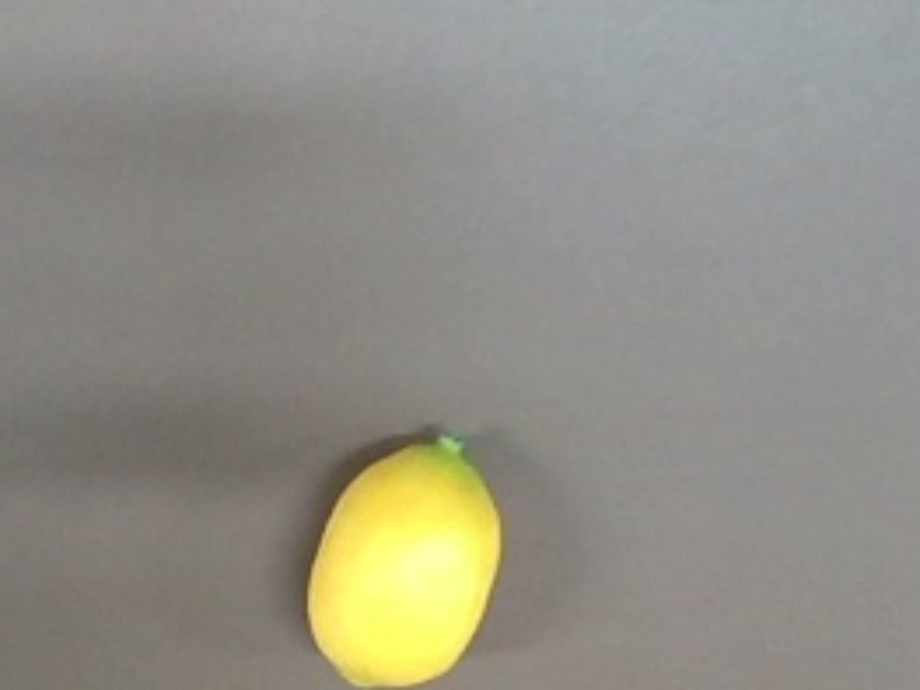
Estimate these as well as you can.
[request] Is the width of the lemon at (404, 569) above 100 mm?
[reply] No.
